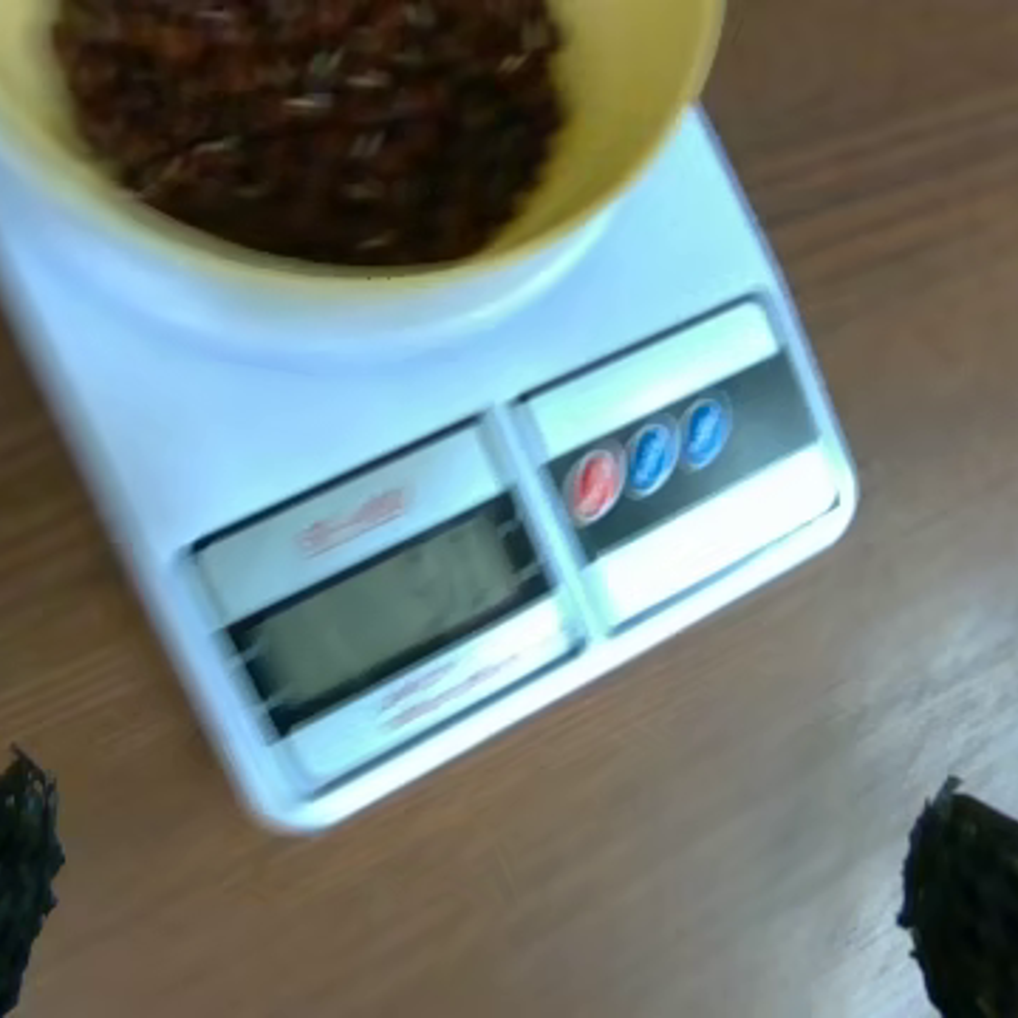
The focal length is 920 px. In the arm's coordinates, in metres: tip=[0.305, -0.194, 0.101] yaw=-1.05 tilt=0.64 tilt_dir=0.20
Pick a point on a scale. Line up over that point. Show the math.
Scale: pixel (411, 609)
Going straight down, the gripper lands at: (385, 746)
Gap right in the picture: about 0.004 m
Gap up in the picture: about 0.028 m
Picture right, in the arm's axes = (cos(yaw), sin(yaw)) = (cos(-1.05), sin(-1.05)) = (0.498, -0.867)
Picture up, in the arm's axes = (-sin(yaw), cos(yaw)) = (0.867, 0.498)
Move = gap right * picture right + gap up * picture up = 0.004 * (0.498, -0.867) + 0.028 * (0.867, 0.498) = (0.026, 0.010) m
Goal = tip + move = (0.305, -0.194) + (0.026, 0.010) = (0.331, -0.184) m
Distance to move = sqrt(0.026^2 + 0.010^2) = 0.028 m
Lined up before the move (within 0.02 m)? 0.028 >= 0.02, so no
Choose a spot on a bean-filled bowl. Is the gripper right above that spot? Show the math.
Bean-filled bowl: pixel (643, 128)
Going straight down, the gripper lands at: (385, 746)
Gap right in the picture: about 0.030 m
Gap up in the picture: about 0.100 m
Picture right, in the arm's axes = (cos(yaw), sin(yaw)) = (cos(-1.05), sin(-1.05)) = (0.498, -0.867)
Picture up, in the arm's axes = (-sin(yaw), cos(yaw)) = (0.867, 0.498)
Move = gap right * picture right + gap up * picture up = 0.030 * (0.498, -0.867) + 0.100 * (0.867, 0.498) = (0.102, 0.024) m
Goal = tip + move = (0.305, -0.194) + (0.102, 0.024) = (0.407, -0.170) m
Distance to move = sqrt(0.102^2 + 0.024^2) = 0.105 m
Lined up (within 0.02 m)? 0.105 >= 0.02, so no
